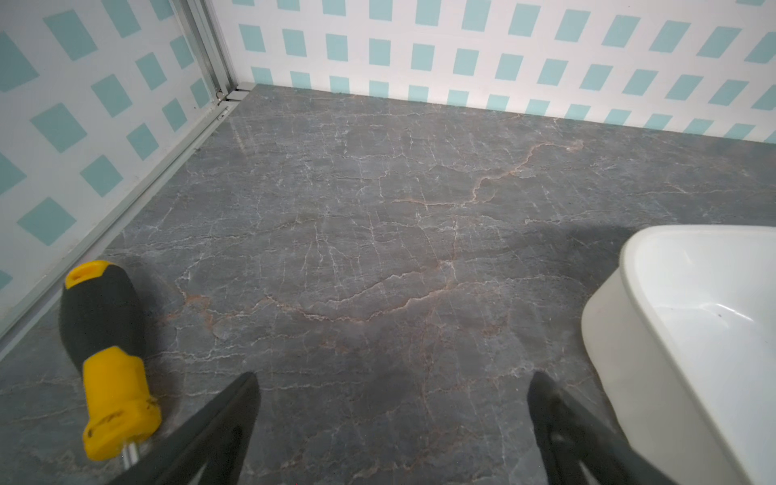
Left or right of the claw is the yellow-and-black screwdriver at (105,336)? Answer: left
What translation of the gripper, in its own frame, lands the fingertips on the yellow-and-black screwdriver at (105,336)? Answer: left 151 millimetres / down 21 millimetres / forward 43 millimetres
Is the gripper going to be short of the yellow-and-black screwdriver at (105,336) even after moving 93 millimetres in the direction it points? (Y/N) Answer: N
